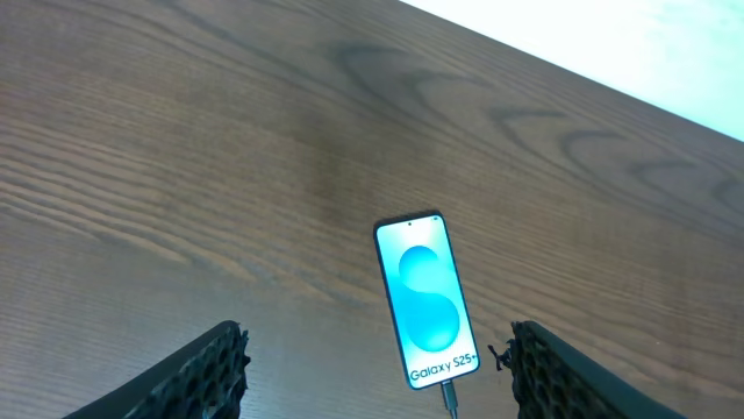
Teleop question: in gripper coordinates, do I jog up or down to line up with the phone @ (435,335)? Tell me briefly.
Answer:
Go down.
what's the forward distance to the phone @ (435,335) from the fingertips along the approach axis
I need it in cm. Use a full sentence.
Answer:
Depth-wise, along the approach, the phone @ (435,335) lies in front of the fingers by 20.0 centimetres.
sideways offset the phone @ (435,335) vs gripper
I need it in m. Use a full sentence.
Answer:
Centering the tool tip on the phone @ (435,335) calls for a sideways translation of 0.057 metres right.
